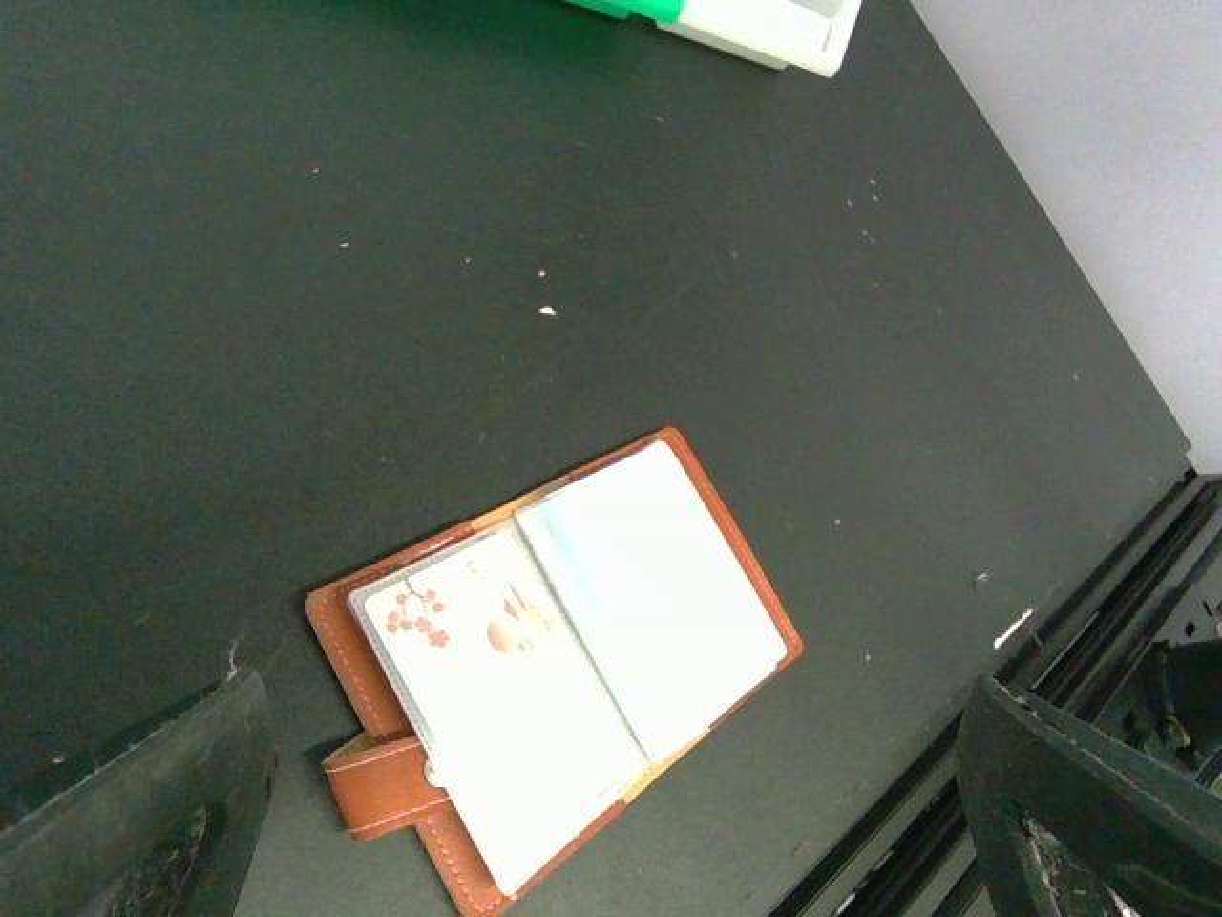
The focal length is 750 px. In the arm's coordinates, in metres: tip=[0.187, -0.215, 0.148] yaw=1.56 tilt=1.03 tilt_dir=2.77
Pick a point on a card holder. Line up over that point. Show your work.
Card holder: pixel (384, 791)
Where the gripper would land: (373, 786)
Offset right in the image: about 0.003 m
Offset up in the image: about -0.001 m
Image right, in the arm's axes = (cos(yaw), sin(yaw)) = (cos(1.56), sin(1.56)) = (0.011, 1.000)
Image up, in the arm's axes = (-sin(yaw), cos(yaw)) = (-1.000, 0.011)
Move = offset right * image right + offset up * image up = 0.003 * (0.011, 1.000) + (-0.001) * (-1.000, 0.011) = (0.001, 0.003) m
Target = tip + move = (0.187, -0.215) + (0.001, 0.003) = (0.188, -0.212) m
Length of the move = sqrt(0.001^2 + 0.003^2) = 0.003 m
Lined up before the move (within 0.02 m)? 0.003 < 0.02, so yes
